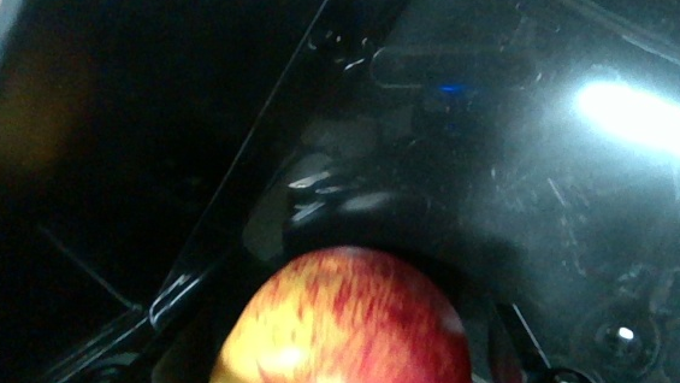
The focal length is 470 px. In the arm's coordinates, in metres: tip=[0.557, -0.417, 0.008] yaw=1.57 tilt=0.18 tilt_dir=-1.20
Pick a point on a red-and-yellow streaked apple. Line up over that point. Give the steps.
Red-and-yellow streaked apple: pixel (341, 351)
Spot straight below the gripper: (357, 312)
Offset right in the picture: about 0.010 m (measured parallel to the ground, though from here the point appears left of the landing spot)
Offset up in the picture: about 0.024 m (measured parallel to the ground, though from here the point appears below the landing spot)
Picture right, in the arm's axes = (cos(yaw), sin(yaw)) = (cos(1.57), sin(1.57)) = (0.001, 1.000)
Picture up, in the arm's axes = (-sin(yaw), cos(yaw)) = (-1.000, 0.001)
Move = offset right * picture right + offset up * picture up = 0.010 * (0.001, 1.000) + 0.024 * (-1.000, 0.001) = (-0.024, 0.010) m
New position = tip + move = (0.557, -0.417) + (-0.024, 0.010) = (0.533, -0.407) m
Length of the move = sqrt((-0.024)^2 + 0.010^2) = 0.026 m
Lined up to begin with (within 0.02 m)? 0.026 >= 0.02, so no
